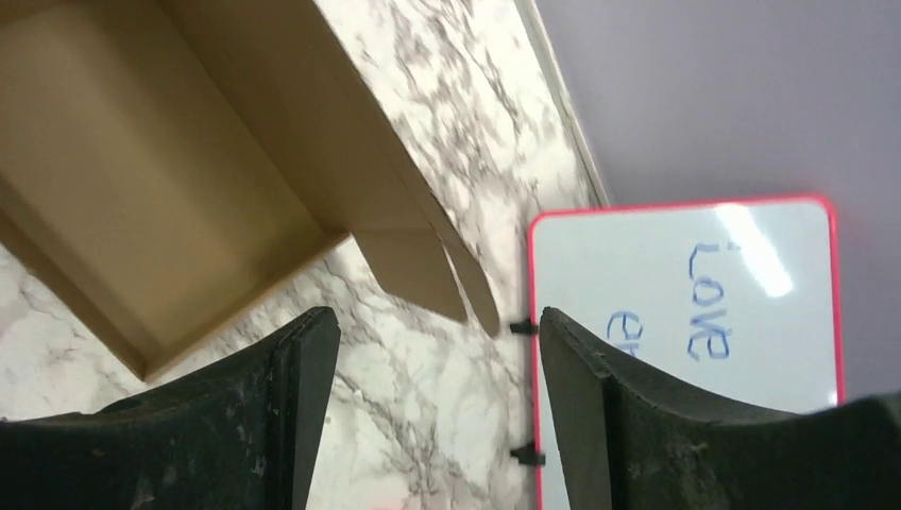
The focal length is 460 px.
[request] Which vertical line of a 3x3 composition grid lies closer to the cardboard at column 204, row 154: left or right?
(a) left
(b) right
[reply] a
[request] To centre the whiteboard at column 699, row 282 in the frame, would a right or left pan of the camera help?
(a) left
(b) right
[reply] b
